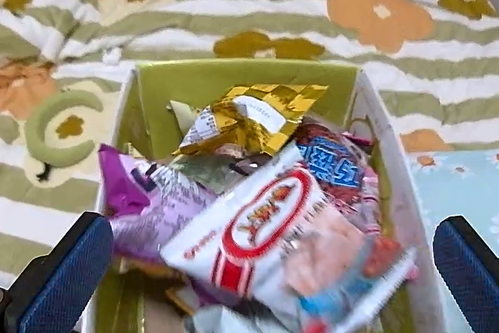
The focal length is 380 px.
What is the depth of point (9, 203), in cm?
56.8
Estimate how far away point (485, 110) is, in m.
0.79
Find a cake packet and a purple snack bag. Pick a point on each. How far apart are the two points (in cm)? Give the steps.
Cake packet: pixel (251, 119), depth ~ 26.9 cm
Purple snack bag: pixel (151, 201), depth ~ 23.9 cm
Gap across the image ~ 8.4 cm
Depth gap = 26.9 - 23.9 = 3.0 cm
Straight-line distance = sqrt(gap across the image**2 + depth gap**2) = sqrt(8.4**2 + 3.0**2) = 8.9 cm
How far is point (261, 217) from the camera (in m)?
0.21
